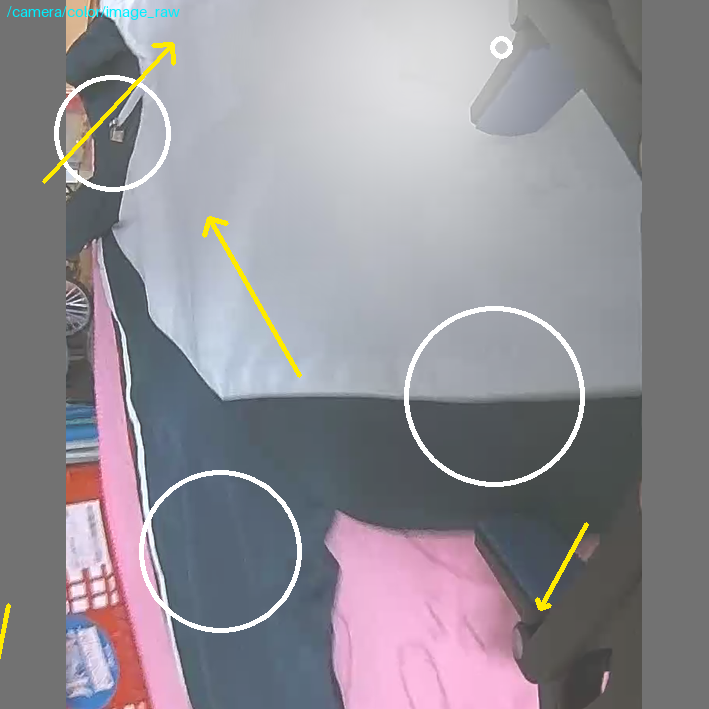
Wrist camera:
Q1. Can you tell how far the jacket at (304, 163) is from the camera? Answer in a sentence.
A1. The z-distance from the camera to the jacket at (304, 163) is 0.188 m.

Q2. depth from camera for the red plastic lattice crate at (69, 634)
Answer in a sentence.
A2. The distance between the camera and the red plastic lattice crate at (69, 634) comes out to 0.422 m.

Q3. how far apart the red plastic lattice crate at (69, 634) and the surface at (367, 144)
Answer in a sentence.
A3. The estimated distance from the surface at (367, 144) to the red plastic lattice crate at (69, 634) is 0.470 m.

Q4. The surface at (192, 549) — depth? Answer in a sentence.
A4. From the lens, the surface at (192, 549) is about 0.284 m away.

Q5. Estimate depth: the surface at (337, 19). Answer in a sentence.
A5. The z-distance from the camera to the surface at (337, 19) is 0.172 m.

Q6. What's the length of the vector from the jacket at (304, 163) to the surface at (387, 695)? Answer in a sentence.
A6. Taking depth into account, the jacket at (304, 163) and the surface at (387, 695) are 0.197 m apart.

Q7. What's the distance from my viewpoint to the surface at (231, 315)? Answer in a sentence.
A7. From the look of it, the surface at (231, 315) is 0.236 m from the camera.

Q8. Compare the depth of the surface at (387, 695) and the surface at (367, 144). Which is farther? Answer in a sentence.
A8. Between the surface at (387, 695) and the surface at (367, 144), the greater distance from the camera belongs to the surface at (387, 695).

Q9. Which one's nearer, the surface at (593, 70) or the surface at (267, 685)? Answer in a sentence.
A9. Comparing how far the surface at (593, 70) and the surface at (267, 685) are from the camera, the nearer is the surface at (593, 70).

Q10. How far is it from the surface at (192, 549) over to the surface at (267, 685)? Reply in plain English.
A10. Straight-line distance, the surface at (192, 549) to the surface at (267, 685): 0.081 m.

